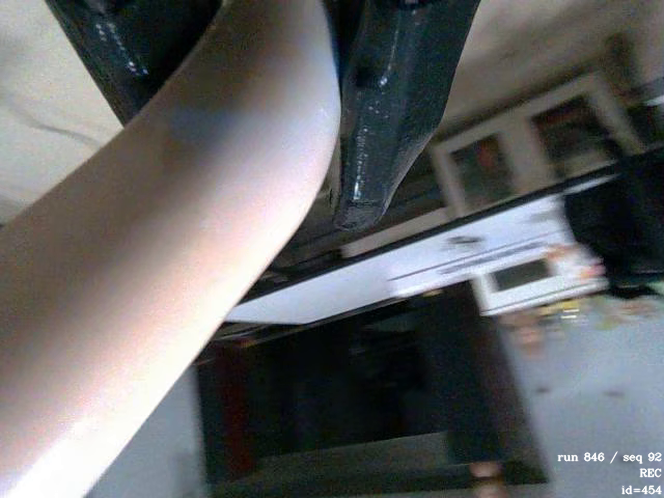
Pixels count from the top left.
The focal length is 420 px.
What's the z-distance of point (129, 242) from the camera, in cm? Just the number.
6.3

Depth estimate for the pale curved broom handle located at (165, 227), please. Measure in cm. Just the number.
6.6

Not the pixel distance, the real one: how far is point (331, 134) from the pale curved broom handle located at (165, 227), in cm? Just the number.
2.9

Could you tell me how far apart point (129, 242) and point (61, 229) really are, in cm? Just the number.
1.0

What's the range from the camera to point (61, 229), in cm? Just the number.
6.3

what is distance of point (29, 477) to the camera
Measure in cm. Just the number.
6.3

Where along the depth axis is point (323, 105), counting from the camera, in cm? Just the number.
6.1

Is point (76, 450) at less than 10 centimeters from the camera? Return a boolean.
True

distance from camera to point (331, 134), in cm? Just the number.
6.3

